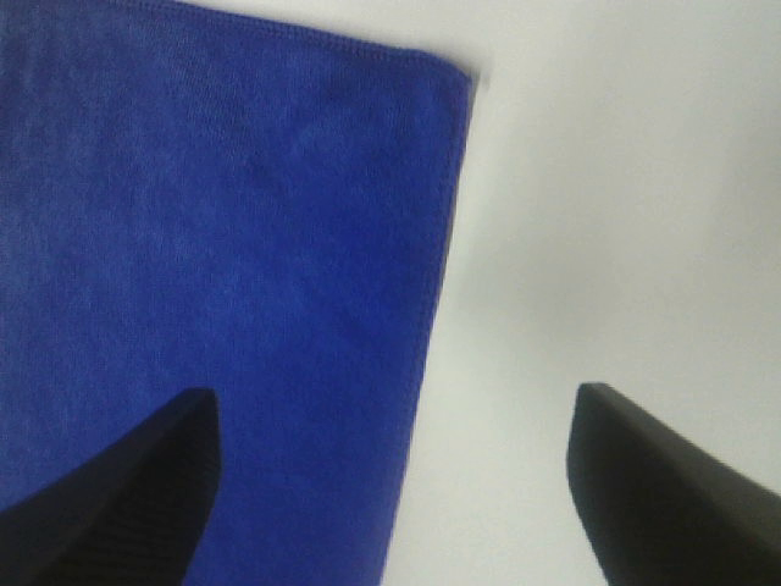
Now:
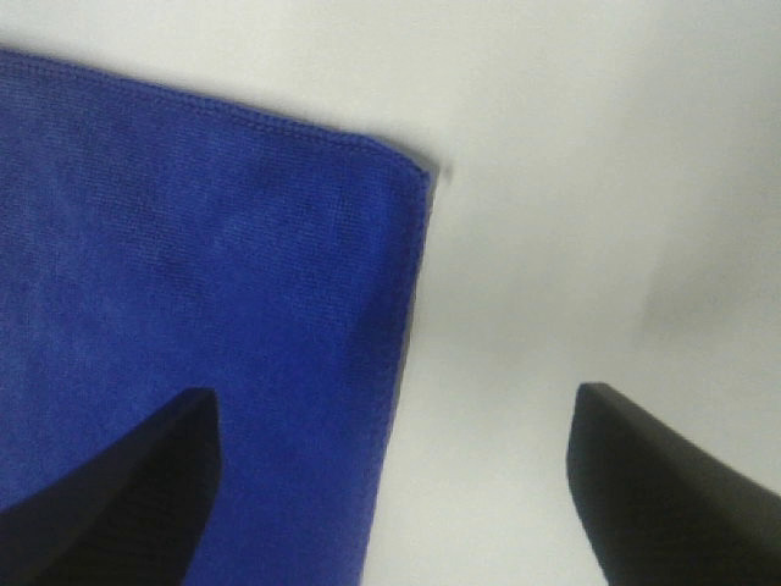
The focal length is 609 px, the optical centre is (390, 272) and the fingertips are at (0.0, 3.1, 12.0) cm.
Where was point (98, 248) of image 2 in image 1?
[196, 155]
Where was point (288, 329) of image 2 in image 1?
[354, 217]
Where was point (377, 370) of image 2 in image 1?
[427, 249]
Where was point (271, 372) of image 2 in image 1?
[339, 258]
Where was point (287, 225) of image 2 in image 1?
[353, 130]
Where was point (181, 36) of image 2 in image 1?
out of view
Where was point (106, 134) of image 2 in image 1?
[204, 59]
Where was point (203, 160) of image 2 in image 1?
[283, 78]
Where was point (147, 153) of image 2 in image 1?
[237, 73]
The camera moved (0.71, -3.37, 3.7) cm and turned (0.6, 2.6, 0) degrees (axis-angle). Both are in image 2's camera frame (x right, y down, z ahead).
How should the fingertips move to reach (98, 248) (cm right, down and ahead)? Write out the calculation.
In image 1: (196, 155)
Lens distortion: small
Without the rotation = (196, 155) rotated by (-0.6, -2.6, 0) degrees = (166, 160)
Shift in y = 160 - 248 = -88 px
Pixels from centre = 160 - 272 = -112 px
Depth = (focal length * move down - pixels from centre * move ahead) / shift = (609 * (-3.37) - (-112) * 3.7) / (-88) = (-2052.33 - (-414.4)) / (-88) = -1637.93 / (-88) = 18.6 cm
Right of the camera = (x - centre x) * depth / focal length = (98 - 390) * 18.6 / 609 = -8.9 cm
Down from the camera = (y - centre y) * depth / focal length = (248 - 272) * 18.6 / 609 = -0.7 cm
From the fingertips = (right, down, depth) - fingertips = (-8.9, -0.7, 18.6) - (0.0, 3.1, 12.0) = (-8.9, -3.8, 6.6) cm
If I closed now, would that point be between the fingertips? no
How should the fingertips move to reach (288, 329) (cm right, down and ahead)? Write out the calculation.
In image 1: (354, 217)
Lens distortion: small
Without the rotation = (354, 217) rotated by (-0.6, -2.6, 0) degrees = (326, 223)
Shift in y = 223 - 329 = -106 px
Pixels from centre = 223 - 272 = -49 px
Depth = (focal length * move down - pixels from centre * move ahead) / shift = (609 * (-3.37) - (-49) * 3.7) / (-106) = (-2052.33 - (-181.3)) / (-106) = -1871.03 / (-106) = 17.7 cm
Right of the camera = (x - centre x) * depth / focal length = (288 - 390) * 17.7 / 609 = -3.0 cm
Down from the camera = (y - centre y) * depth / focal length = (329 - 272) * 17.7 / 609 = 1.7 cm
From the fingertips = (right, down, depth) - fingertips = (-3.0, 1.7, 17.7) - (0.0, 3.1, 12.0) = (-3.0, -1.4, 5.7) cm
If I closed now, would that point be between the fingertips? no
